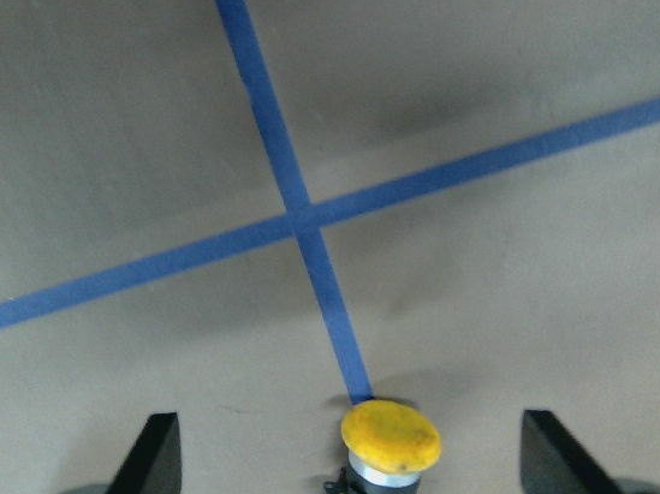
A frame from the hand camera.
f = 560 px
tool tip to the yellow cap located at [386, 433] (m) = 0.05
